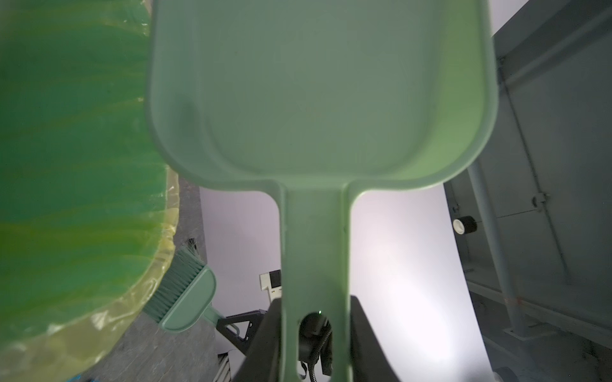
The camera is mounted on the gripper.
Estimate the distance between the camera and the point at (324, 286). Tell me briefly.
I'd say 7.4 centimeters.

Give me the depth of the point at (358, 286). Tell me briefly.
It's roughly 81.4 centimeters from the lens.

How far into the scene is the point at (246, 319), counting from the camera? Tell me briefly.
That's 41.0 centimeters.

Depth to the point at (386, 349), please. Tell me briefly.
Roughly 78.5 centimeters from the viewpoint.

What's the range from the camera to the point at (310, 342)? Tell me briefly.
That's 7.4 centimeters.

How far into the scene is the point at (409, 284), counting from the camera? Tell me briefly.
Around 81.9 centimeters.

Can you measure the point at (122, 51) to the point at (386, 349)? Tell me briefly.
roughly 99.4 centimeters

